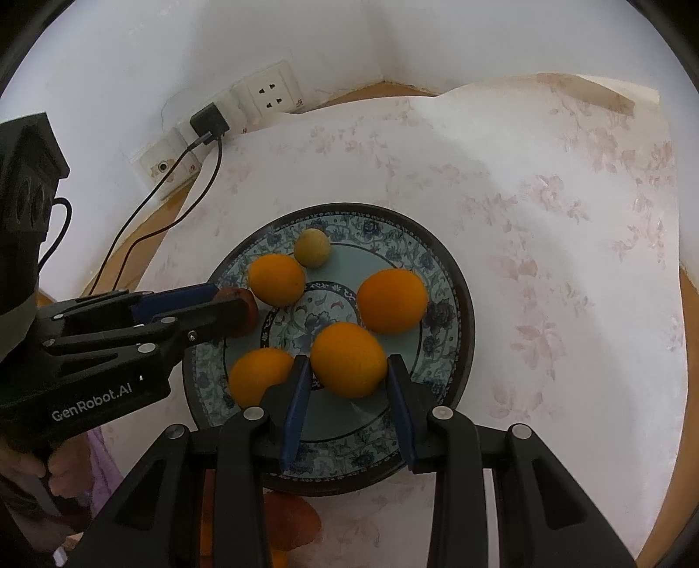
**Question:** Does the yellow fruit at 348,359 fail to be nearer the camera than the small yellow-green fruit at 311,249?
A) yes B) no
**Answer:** B

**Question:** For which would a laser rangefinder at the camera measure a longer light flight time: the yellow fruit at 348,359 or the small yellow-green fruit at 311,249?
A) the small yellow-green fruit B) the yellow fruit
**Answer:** A

